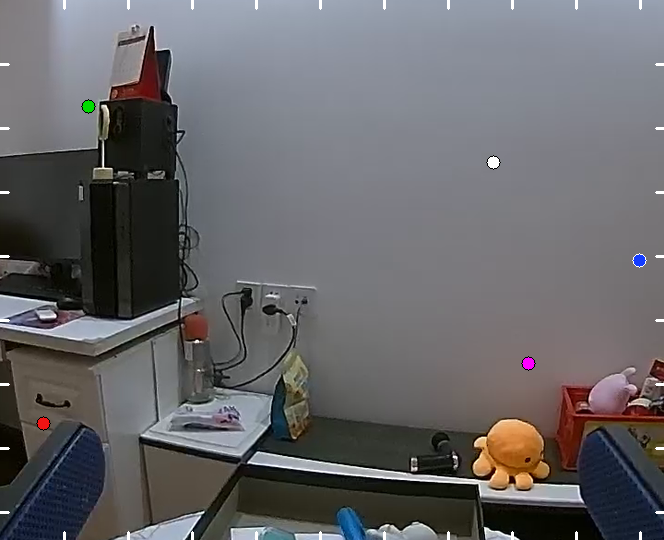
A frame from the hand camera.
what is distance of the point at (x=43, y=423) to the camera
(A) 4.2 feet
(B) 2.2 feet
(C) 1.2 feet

(A)

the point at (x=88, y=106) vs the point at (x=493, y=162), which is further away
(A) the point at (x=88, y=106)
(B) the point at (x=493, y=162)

(A)

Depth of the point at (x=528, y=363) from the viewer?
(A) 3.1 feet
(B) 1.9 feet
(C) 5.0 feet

(C)

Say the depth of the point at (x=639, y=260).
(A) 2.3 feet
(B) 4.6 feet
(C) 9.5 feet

(B)

